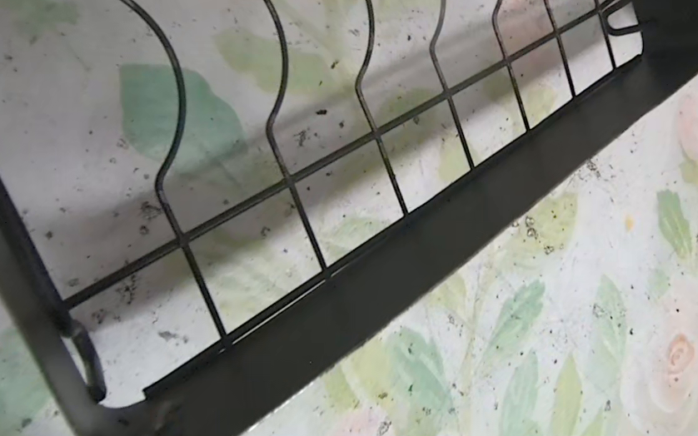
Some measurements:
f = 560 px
1. I'd like to know the distance between the spot at pixel column 315, row 249 and the spot at pixel column 178, row 330. [millimetres]
50
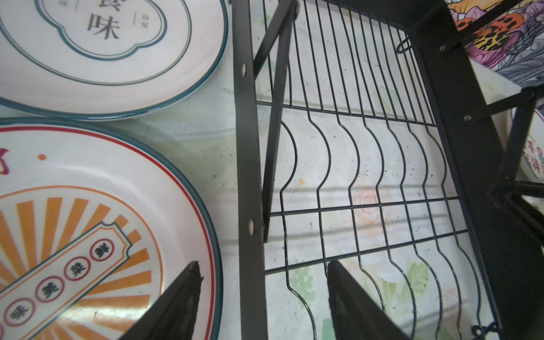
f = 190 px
2. I'd like to know the distance between the spot at pixel column 180, row 74 and the spot at pixel column 194, row 66. [millimetres]
13
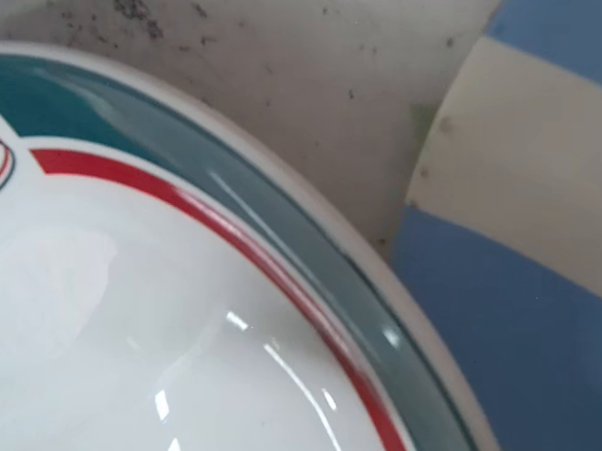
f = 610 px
3. I'd like to know the distance between the spot at pixel column 550, row 35 and the spot at pixel column 584, row 106. [millimetres]
12
